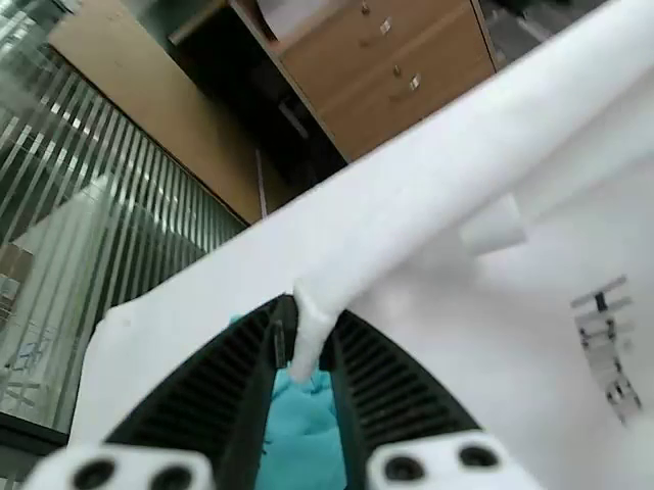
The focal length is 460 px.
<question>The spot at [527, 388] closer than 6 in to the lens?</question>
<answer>no</answer>
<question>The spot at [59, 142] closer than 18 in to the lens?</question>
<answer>no</answer>
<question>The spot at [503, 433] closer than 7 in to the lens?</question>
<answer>no</answer>
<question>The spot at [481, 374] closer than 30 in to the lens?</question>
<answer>yes</answer>
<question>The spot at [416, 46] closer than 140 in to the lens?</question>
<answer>yes</answer>
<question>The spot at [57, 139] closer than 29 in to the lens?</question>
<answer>no</answer>
